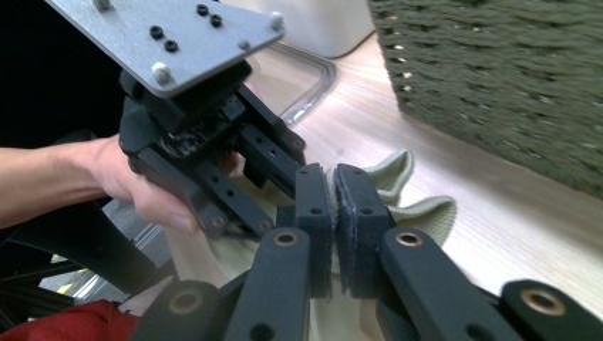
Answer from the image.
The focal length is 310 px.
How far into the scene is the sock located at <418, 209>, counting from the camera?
121 millimeters.

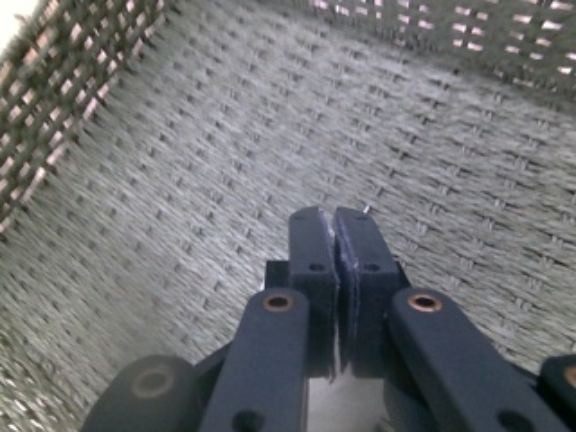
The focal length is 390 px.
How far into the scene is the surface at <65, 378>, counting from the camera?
209 millimeters.

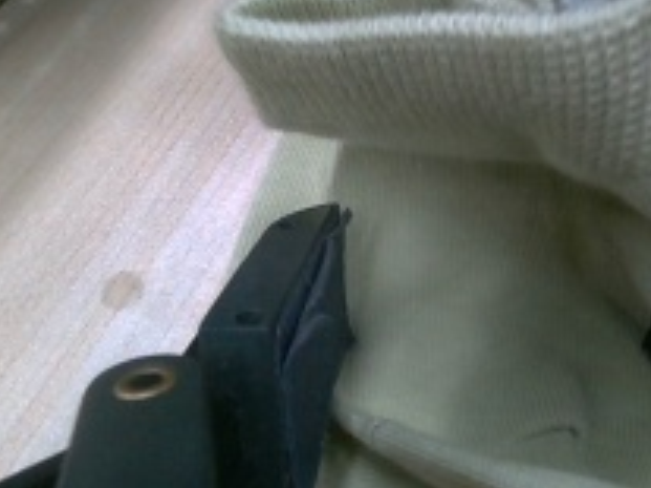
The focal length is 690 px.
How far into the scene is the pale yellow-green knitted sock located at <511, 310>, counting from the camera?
89 millimeters.

